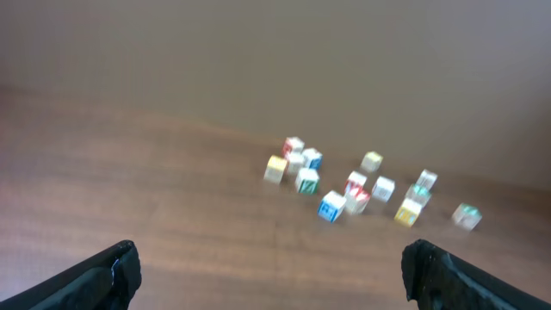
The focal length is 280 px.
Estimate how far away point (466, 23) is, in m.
0.563
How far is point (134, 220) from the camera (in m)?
0.342
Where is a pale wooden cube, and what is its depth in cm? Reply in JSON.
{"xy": [276, 166], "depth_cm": 48.2}
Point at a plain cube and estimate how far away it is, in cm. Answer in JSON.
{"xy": [331, 206], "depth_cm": 42.8}
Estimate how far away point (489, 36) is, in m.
0.580
